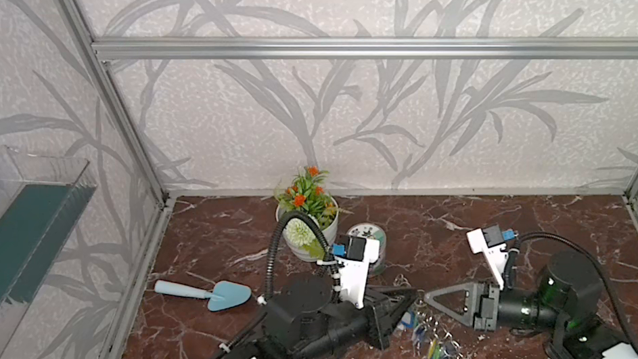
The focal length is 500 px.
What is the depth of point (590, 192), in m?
1.273
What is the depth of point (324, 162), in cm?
121.9
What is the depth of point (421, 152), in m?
1.202
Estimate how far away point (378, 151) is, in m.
1.199
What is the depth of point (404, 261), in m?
1.112
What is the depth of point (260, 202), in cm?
123.3
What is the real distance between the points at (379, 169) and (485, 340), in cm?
49.7
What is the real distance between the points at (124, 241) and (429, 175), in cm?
73.4
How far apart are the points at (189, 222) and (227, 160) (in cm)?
17.6
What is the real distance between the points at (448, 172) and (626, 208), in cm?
44.8
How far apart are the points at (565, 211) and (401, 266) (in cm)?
44.1
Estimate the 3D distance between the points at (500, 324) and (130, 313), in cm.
77.5
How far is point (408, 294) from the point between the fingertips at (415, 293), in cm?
1.8
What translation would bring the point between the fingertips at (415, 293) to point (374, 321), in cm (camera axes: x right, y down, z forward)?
-5.9, 2.5, -8.6
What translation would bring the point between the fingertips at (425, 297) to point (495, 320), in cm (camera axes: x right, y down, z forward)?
8.6, 2.3, -6.3
